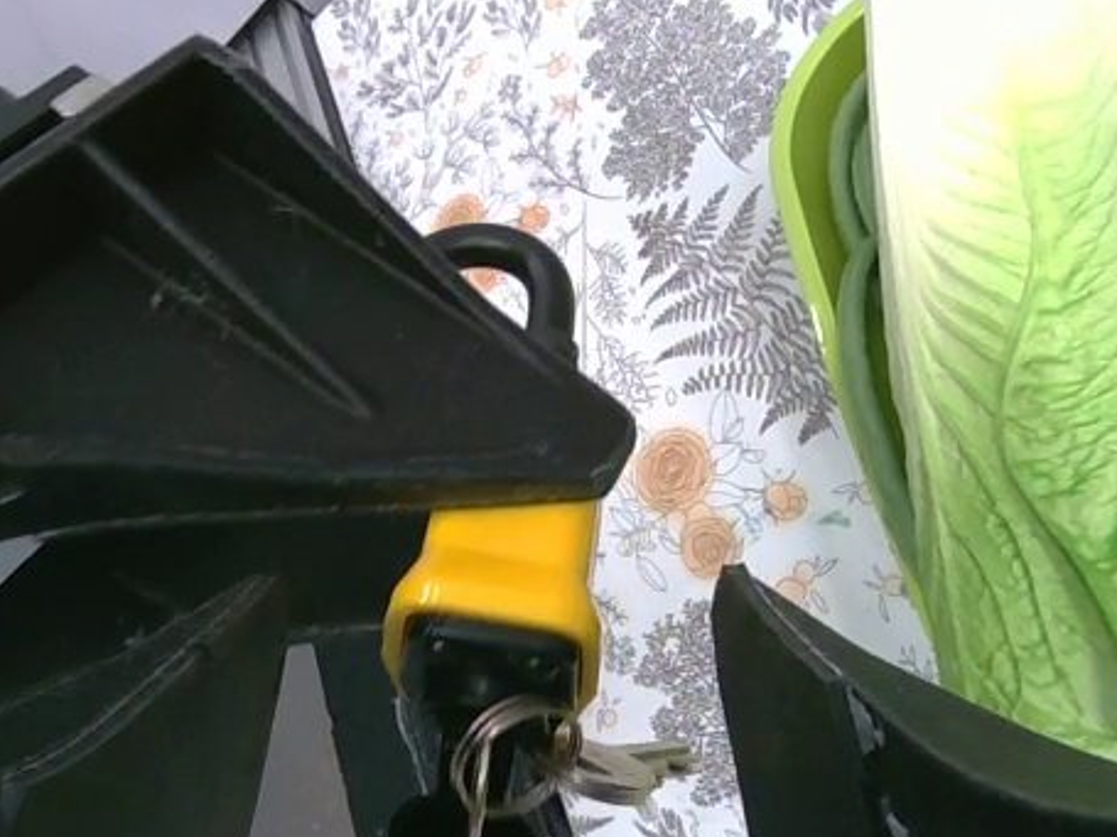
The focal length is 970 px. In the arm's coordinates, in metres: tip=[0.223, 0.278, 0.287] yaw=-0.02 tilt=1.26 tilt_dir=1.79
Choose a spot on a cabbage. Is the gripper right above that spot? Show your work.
Cabbage: at (1105, 592)
Going straight down, the gripper lands at: (500, 593)
Gap right in the image ~ 0.071 m
Gap up in the image ~ 0.011 m
Image right, in the arm's axes = (cos(yaw), sin(yaw)) = (cos(-0.02), sin(-0.02)) = (1.000, -0.020)
Image up, in the arm's axes = (-sin(yaw), cos(yaw)) = (0.020, 1.000)
Move = gap right * image right + gap up * image up = 0.071 * (1.000, -0.020) + 0.011 * (0.020, 1.000) = (0.071, 0.010) m
Goal = tip + move = (0.223, 0.278) + (0.071, 0.010) = (0.294, 0.288) m
Distance to move = sqrt(0.071**2 + 0.010**2) = 0.072 m
Lined up (within 0.02 m)? 0.072 >= 0.02, so no
